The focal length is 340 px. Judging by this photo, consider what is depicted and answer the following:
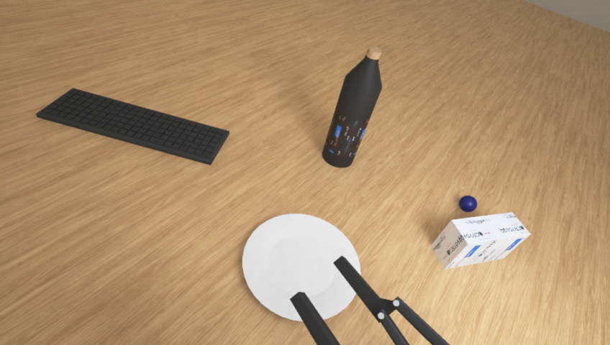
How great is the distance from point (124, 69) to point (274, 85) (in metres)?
0.458

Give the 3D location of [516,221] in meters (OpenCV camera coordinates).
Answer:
(0.462, 0.106, 0.740)

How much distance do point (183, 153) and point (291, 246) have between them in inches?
13.73

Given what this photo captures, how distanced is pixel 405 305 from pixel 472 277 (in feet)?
1.878

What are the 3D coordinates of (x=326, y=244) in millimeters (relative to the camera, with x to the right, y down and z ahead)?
(45, 152, 713)

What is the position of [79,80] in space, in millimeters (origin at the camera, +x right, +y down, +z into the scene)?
(-632, -257, 951)

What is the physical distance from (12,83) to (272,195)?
75.4 cm

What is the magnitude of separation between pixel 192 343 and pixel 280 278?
182 millimetres

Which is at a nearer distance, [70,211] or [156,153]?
[70,211]

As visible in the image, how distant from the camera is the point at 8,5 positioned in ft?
3.835

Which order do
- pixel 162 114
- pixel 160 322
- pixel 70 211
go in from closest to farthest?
pixel 160 322 → pixel 70 211 → pixel 162 114

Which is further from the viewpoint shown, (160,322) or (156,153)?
(156,153)

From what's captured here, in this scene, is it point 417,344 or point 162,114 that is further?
point 162,114

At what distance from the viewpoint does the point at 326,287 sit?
2.120 feet

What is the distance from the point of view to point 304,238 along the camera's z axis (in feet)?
2.349

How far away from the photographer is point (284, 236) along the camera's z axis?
0.708m

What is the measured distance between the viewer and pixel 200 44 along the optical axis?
1232mm

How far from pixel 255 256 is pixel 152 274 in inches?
7.22

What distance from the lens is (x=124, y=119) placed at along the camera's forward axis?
0.849 meters

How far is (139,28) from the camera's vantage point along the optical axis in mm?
1232

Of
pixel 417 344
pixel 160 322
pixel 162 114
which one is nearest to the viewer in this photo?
pixel 160 322

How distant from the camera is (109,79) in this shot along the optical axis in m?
0.982

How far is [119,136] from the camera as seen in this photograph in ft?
2.656
